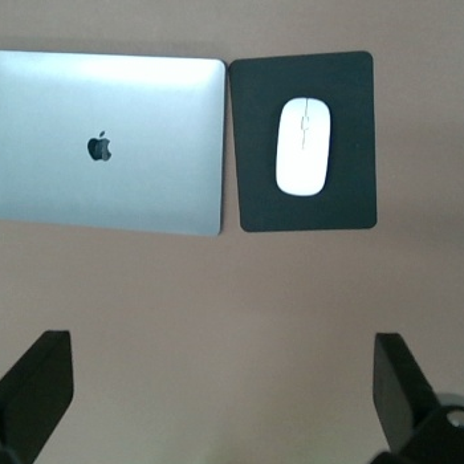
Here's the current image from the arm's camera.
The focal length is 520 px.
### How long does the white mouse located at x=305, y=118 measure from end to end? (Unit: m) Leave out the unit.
0.115

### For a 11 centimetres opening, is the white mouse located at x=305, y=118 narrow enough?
Yes

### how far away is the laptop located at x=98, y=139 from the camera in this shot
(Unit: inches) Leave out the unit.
24.6

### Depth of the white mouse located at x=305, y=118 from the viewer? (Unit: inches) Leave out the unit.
23.1

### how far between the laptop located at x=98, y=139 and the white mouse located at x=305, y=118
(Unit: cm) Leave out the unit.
25.1

